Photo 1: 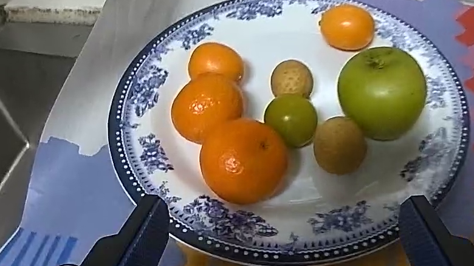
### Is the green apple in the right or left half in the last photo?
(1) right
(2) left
1

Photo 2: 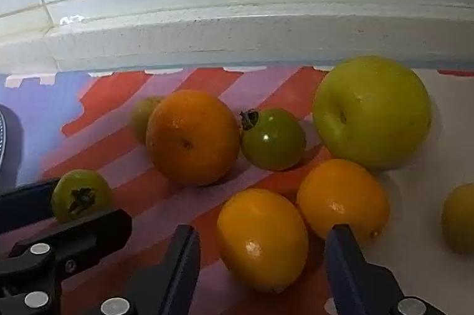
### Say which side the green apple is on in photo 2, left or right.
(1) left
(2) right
2

